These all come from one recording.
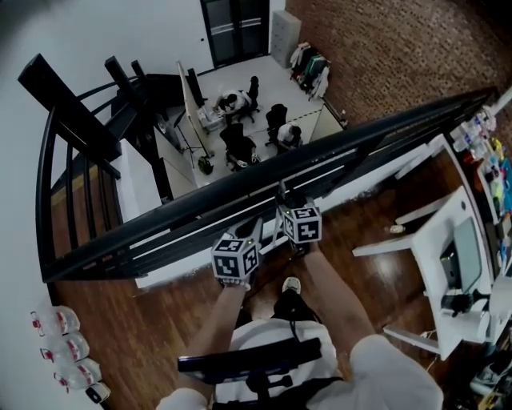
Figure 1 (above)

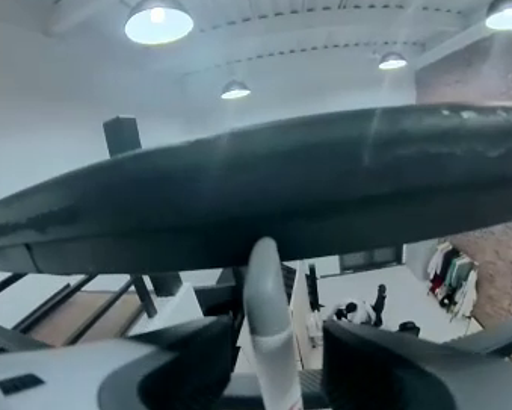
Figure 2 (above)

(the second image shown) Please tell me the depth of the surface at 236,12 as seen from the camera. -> Around 2.9 m.
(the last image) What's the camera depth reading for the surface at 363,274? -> Approximately 6.2 m.
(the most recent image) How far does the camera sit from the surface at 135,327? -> Roughly 1.3 m.
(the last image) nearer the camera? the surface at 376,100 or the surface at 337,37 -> That would be the surface at 337,37.
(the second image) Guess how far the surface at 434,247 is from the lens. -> Looks like 4.7 m.
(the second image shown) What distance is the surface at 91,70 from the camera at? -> Its depth is about 2.6 m.
